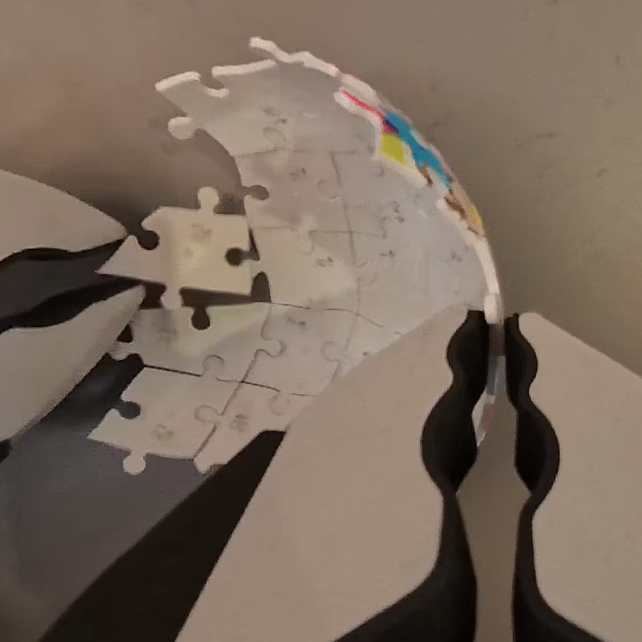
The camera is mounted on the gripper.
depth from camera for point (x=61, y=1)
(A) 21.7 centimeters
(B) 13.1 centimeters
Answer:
(A) 21.7 centimeters
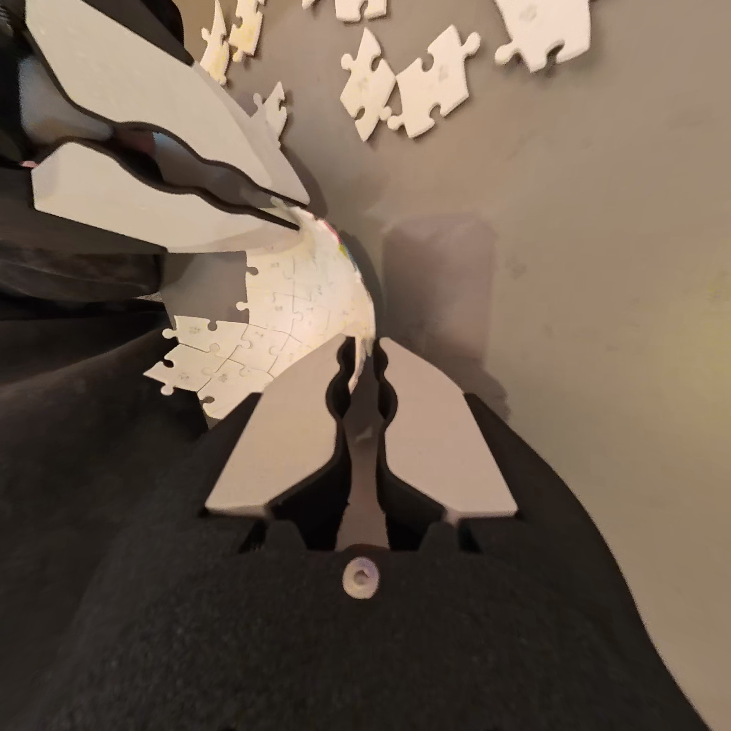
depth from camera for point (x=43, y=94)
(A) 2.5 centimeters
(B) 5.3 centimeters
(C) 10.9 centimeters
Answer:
(C) 10.9 centimeters
